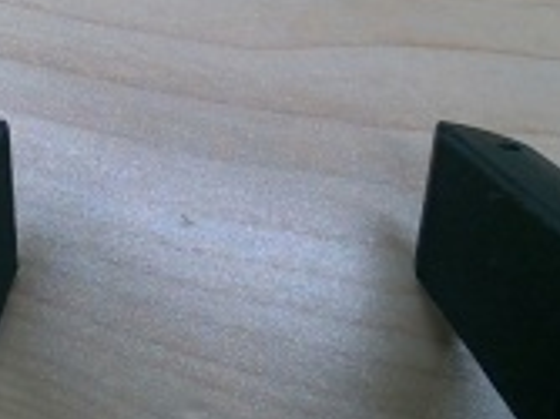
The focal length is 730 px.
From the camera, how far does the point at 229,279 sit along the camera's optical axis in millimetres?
108

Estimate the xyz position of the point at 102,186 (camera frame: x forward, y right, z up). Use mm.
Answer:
(110, -28, 4)

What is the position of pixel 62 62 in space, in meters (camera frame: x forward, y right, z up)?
(0.118, -0.037, 0.025)

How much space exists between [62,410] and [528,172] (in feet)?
0.214

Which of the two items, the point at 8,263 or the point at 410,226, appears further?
the point at 410,226

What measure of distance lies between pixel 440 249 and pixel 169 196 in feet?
0.133

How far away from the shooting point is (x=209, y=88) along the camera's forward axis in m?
0.120

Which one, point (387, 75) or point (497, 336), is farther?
point (387, 75)

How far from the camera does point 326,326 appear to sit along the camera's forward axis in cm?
10.7

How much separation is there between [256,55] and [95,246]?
44 mm

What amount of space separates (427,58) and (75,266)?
6.9 centimetres

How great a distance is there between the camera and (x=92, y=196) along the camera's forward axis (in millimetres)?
109

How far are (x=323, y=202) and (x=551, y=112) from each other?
4.3 centimetres

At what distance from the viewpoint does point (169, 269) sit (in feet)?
0.350

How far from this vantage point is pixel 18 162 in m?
0.109

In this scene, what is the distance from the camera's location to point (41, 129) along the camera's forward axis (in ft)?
0.368

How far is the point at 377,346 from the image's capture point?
108 mm

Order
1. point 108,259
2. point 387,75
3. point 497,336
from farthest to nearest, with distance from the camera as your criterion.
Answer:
point 387,75
point 108,259
point 497,336

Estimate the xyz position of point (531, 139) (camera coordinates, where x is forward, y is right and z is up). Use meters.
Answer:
(0.126, 0.040, 0.012)

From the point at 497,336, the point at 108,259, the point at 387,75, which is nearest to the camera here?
the point at 497,336

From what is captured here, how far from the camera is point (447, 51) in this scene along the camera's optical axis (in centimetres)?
13.1

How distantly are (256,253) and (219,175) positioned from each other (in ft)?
0.045
